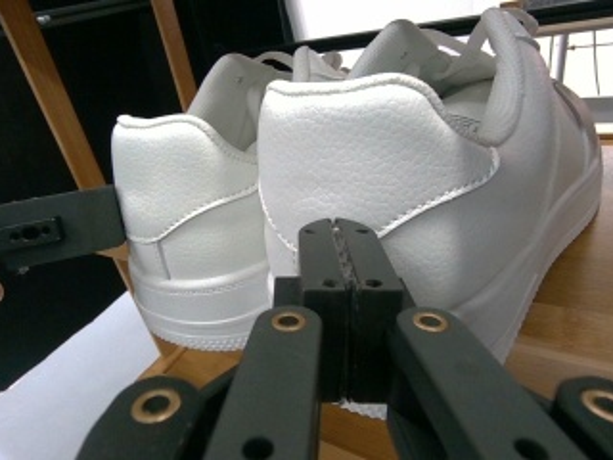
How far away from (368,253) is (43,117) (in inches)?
54.14

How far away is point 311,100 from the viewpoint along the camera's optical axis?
0.343 feet

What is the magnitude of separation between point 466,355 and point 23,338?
147.1cm

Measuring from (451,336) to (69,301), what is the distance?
1496 mm

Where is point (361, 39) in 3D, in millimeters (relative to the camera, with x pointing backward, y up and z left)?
(-1147, 526, -150)

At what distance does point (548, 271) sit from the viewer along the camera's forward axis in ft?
0.63

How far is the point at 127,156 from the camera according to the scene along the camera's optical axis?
6.38 inches

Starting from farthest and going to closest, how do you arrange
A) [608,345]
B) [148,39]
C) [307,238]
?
[148,39] > [608,345] > [307,238]

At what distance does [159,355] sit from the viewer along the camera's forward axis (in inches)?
17.77

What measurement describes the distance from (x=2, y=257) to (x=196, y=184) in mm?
77

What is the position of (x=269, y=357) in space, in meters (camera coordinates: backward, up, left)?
(-0.061, -0.019, 0.006)

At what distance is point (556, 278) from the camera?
0.19 m

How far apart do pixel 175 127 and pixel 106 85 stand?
1322 millimetres

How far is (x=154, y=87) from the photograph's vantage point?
1.44 m

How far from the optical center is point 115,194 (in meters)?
0.17

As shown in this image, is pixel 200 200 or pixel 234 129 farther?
pixel 234 129

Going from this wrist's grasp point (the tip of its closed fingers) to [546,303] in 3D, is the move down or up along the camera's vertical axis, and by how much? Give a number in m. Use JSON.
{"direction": "down", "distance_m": 0.024}

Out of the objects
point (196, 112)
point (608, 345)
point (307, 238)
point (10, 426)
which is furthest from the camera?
point (10, 426)

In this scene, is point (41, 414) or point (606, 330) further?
point (41, 414)

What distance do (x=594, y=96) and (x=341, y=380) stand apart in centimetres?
189.8

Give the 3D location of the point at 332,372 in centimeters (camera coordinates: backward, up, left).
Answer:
(-8.2, -2.8, -0.5)

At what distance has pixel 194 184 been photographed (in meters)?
0.16

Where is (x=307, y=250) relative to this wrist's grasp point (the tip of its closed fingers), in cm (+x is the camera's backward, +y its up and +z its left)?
(1.9, 0.2, 0.6)

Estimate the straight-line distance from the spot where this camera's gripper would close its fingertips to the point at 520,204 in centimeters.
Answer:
6.6

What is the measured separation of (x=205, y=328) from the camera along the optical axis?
0.18 metres

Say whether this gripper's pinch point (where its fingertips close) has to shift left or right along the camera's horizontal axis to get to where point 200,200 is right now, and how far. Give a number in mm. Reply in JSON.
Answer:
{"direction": "left", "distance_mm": 48}
